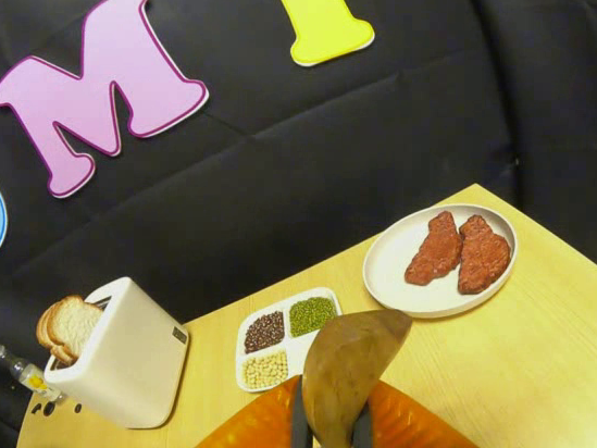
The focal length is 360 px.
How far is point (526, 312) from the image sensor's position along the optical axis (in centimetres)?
29.9

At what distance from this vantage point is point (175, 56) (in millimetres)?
507

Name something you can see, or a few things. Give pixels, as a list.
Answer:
- spoon (346, 365)

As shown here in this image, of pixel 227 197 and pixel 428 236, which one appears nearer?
pixel 428 236

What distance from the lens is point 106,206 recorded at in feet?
1.882

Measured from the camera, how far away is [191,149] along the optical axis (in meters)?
0.579

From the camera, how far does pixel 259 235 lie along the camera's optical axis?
0.671m

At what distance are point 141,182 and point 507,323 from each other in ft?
1.974

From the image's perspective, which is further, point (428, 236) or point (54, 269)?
point (54, 269)

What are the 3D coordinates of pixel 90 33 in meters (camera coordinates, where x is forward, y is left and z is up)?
(0.442, 0.377, 0.374)

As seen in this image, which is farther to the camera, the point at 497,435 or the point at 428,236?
the point at 428,236

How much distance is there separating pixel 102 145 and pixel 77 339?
36.9cm

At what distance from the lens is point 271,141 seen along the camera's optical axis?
0.607 meters

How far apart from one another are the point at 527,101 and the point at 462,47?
0.202 m

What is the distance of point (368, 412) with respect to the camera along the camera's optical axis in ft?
0.318

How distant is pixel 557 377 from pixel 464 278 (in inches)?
6.73

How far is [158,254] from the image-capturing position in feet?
2.081

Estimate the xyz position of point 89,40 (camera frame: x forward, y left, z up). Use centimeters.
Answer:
(44.8, 37.7, 35.8)
